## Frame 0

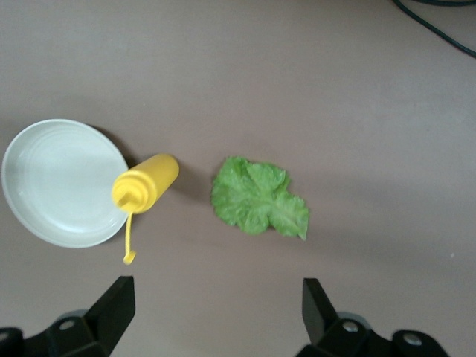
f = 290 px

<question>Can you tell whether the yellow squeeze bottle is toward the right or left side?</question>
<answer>left</answer>
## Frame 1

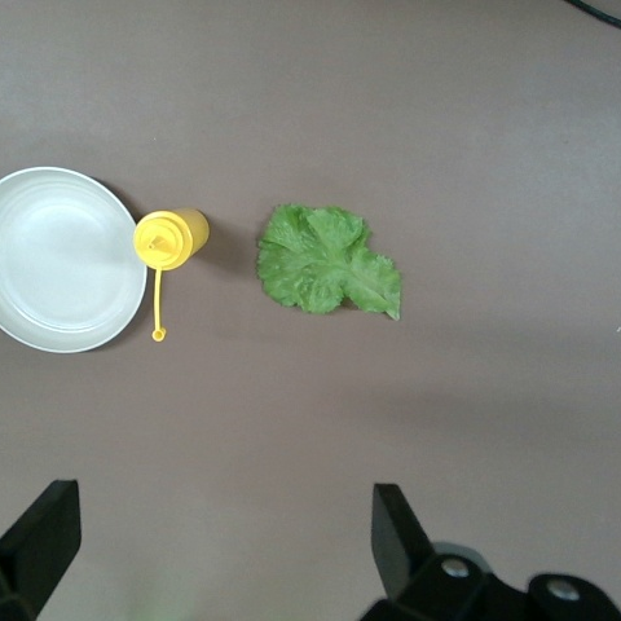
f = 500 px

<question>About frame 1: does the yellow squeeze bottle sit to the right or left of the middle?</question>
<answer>left</answer>
